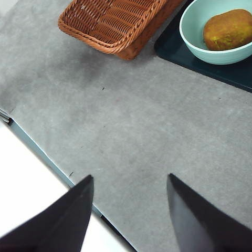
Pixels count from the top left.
Q: how far is the surface at (129, 80) from the yellowish fruit located at (230, 29) in real life
A: 17.1 cm
Q: If I'm looking through this camera, how far away is the yellowish fruit located at (230, 29)?
A: 31.5 cm
Q: Not the pixel distance, the real one: how far is the surface at (94, 225) from the surface at (71, 69)?
A: 30.5 cm
